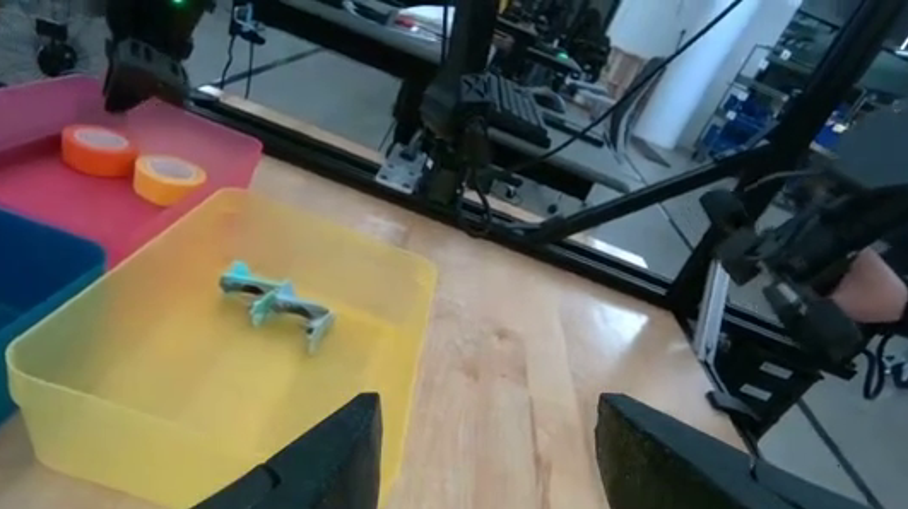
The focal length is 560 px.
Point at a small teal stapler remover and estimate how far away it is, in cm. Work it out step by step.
Position in the image: (276, 292)
Edge pixels: (220, 278), (328, 331)
Span in pixels = sqrt((328 - 220)^2 + (331 - 278)^2) = 120 px
Real span ≈ 8.9 cm
Distance from the camera = focal length * real span / span in pixels = 560 * 8.9 / 120 = 41.5 cm
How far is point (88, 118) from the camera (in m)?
0.538
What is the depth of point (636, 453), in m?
0.088
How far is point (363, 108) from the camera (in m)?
3.797
